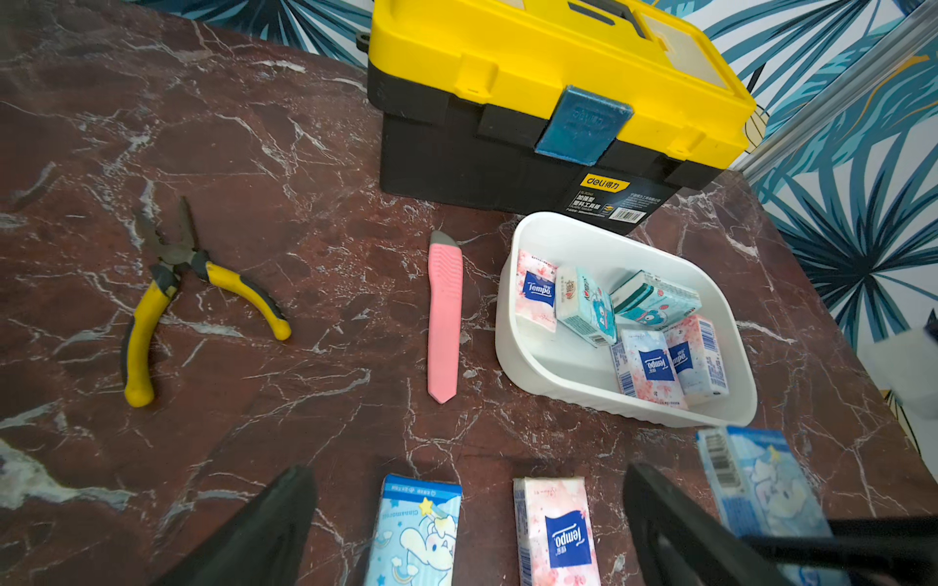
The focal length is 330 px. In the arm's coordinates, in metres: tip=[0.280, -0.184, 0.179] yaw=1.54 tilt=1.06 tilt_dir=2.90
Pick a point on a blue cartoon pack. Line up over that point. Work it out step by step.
Blue cartoon pack: at (418, 511)
Going straight down, the gripper lands at: (391, 493)
Gap right in the image: about 0.018 m
Gap up in the image: about -0.008 m
Image right, in the arm's axes = (cos(yaw), sin(yaw)) = (cos(1.54), sin(1.54)) = (0.031, 1.000)
Image up, in the arm's axes = (-sin(yaw), cos(yaw)) = (-1.000, 0.031)
Move = gap right * image right + gap up * image up = 0.018 * (0.031, 1.000) + (-0.008) * (-1.000, 0.031) = (0.009, 0.018) m
Goal = tip + move = (0.280, -0.184) + (0.009, 0.018) = (0.289, -0.166) m
Length of the move = sqrt(0.009^2 + 0.018^2) = 0.02012 m
Lined up to begin with (within 0.02 m)? 0.02012 >= 0.02, so no
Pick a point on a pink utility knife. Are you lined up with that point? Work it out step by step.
Pink utility knife: at (444, 263)
Going straight down, the gripper lands at: (391, 493)
Gap right in the image: about 0.031 m
Gap up in the image: about 0.182 m
Image right, in the arm's axes = (cos(yaw), sin(yaw)) = (cos(1.54), sin(1.54)) = (0.031, 1.000)
Image up, in the arm's axes = (-sin(yaw), cos(yaw)) = (-1.000, 0.031)
Move = gap right * image right + gap up * image up = 0.031 * (0.031, 1.000) + 0.182 * (-1.000, 0.031) = (-0.181, 0.037) m
Goal = tip + move = (0.280, -0.184) + (-0.181, 0.037) = (0.099, -0.147) m
Length of the move = sqrt((-0.181)^2 + 0.037^2) = 0.185 m
Lined up (within 0.02 m)? 0.185 >= 0.02, so no
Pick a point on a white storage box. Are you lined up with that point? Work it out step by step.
White storage box: at (610, 253)
Going straight down, the gripper lands at: (391, 493)
Gap right in the image: about 0.204 m
Gap up in the image: about 0.210 m
Image right, in the arm's axes = (cos(yaw), sin(yaw)) = (cos(1.54), sin(1.54)) = (0.031, 1.000)
Image up, in the arm's axes = (-sin(yaw), cos(yaw)) = (-1.000, 0.031)
Move = gap right * image right + gap up * image up = 0.204 * (0.031, 1.000) + 0.210 * (-1.000, 0.031) = (-0.204, 0.211) m
Goal = tip + move = (0.280, -0.184) + (-0.204, 0.211) = (0.076, 0.027) m
Length of the move = sqrt((-0.204)^2 + 0.211^2) = 0.293 m
Lined up (within 0.02 m)? 0.293 >= 0.02, so no
